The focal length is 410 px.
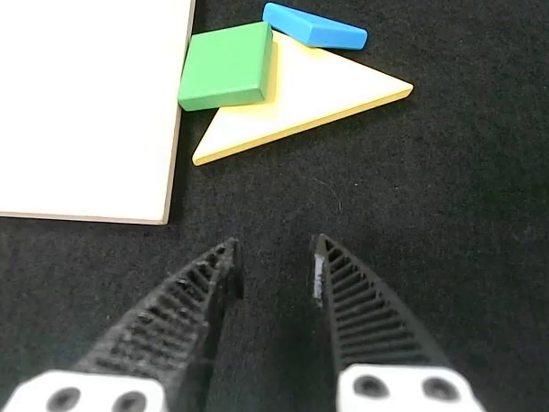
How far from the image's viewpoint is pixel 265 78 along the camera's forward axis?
16.7 centimetres

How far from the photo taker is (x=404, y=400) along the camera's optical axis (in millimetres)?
75

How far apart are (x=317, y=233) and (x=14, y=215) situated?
116 millimetres

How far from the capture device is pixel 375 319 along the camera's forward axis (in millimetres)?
99

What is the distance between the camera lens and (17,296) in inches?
5.75

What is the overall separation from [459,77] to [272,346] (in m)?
0.139

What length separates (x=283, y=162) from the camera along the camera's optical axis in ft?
0.553

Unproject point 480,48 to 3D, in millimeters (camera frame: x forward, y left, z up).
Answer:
(187, -94, 72)

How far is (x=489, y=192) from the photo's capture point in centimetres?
17.0

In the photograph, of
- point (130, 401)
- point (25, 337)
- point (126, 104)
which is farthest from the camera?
point (126, 104)

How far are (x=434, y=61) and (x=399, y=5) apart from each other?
0.106 ft

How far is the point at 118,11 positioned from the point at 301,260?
0.437ft

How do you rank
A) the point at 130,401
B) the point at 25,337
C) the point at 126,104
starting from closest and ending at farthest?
the point at 130,401 < the point at 25,337 < the point at 126,104

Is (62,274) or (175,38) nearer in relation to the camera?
(62,274)

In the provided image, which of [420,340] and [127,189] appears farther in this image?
[127,189]

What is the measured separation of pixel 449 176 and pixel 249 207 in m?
0.084

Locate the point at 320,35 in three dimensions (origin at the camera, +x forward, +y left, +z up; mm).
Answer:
(171, -19, 72)

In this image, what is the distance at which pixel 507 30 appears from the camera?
0.626ft

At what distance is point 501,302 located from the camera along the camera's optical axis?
0.160 metres

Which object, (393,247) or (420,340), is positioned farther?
(393,247)

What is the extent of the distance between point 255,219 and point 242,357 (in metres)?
0.051

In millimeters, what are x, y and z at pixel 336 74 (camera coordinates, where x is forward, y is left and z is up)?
(175, -27, 57)

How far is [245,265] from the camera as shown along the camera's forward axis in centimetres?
15.7
